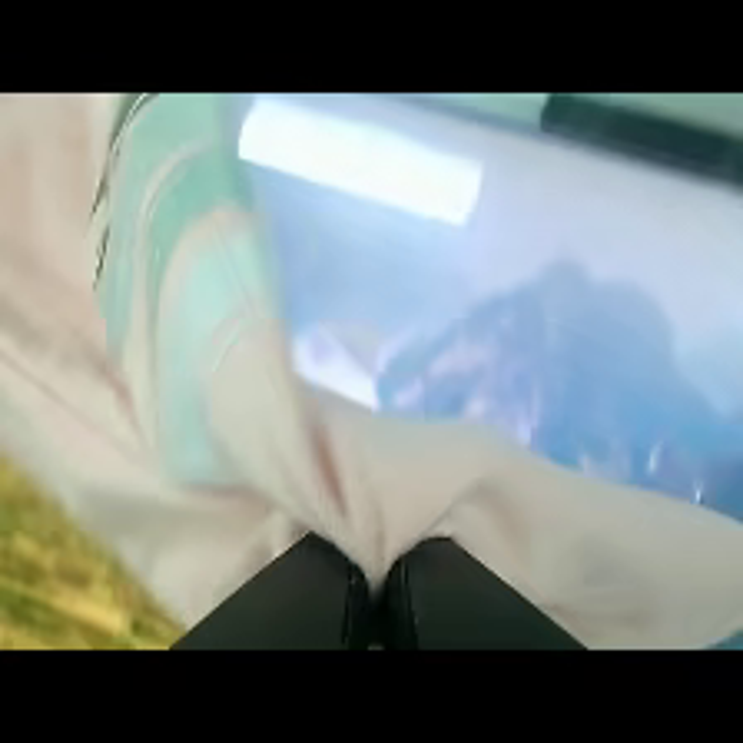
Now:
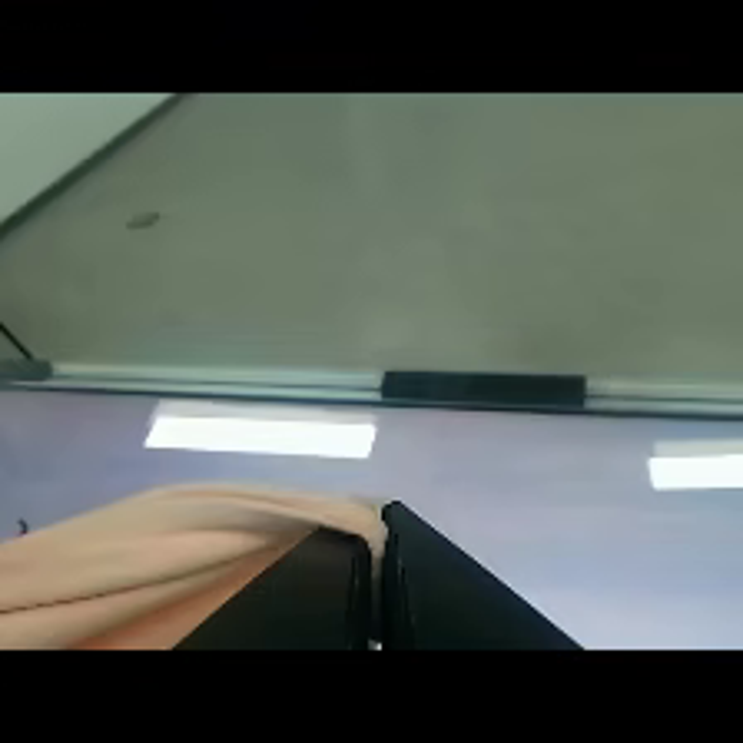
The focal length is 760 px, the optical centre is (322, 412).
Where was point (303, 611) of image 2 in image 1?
on the gripper
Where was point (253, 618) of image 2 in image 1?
on the gripper
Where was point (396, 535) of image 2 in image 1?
on the gripper
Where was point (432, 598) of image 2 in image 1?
on the gripper
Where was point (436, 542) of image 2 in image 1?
on the gripper
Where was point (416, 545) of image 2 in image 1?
on the gripper
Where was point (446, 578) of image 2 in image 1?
on the gripper
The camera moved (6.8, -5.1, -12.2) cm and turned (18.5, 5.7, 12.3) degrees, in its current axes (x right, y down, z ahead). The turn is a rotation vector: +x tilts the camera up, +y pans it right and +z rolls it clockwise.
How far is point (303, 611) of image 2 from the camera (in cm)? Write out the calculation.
Match in image 1: it moves with the camera, so can't triangulate
Estimated depth ~ 11.0 cm
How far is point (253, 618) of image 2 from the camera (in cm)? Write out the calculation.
Match in image 1: it moves with the camera, so can't triangulate
Estimated depth ~ 10.8 cm
